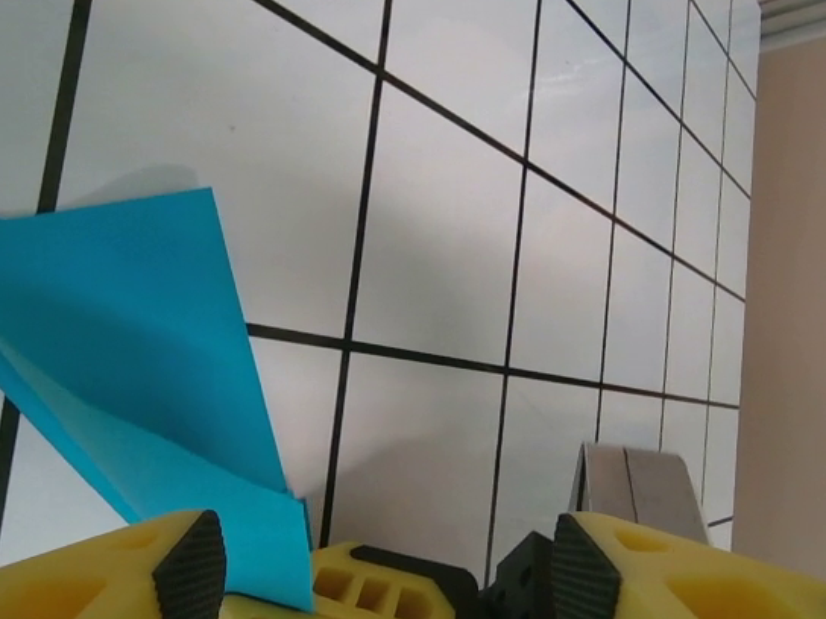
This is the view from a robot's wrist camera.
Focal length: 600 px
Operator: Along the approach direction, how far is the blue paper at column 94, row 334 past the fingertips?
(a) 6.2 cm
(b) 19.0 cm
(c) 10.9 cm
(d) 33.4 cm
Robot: a
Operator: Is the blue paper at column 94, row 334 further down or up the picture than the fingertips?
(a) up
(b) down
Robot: a
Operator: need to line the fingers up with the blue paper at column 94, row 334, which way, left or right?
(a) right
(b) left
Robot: b
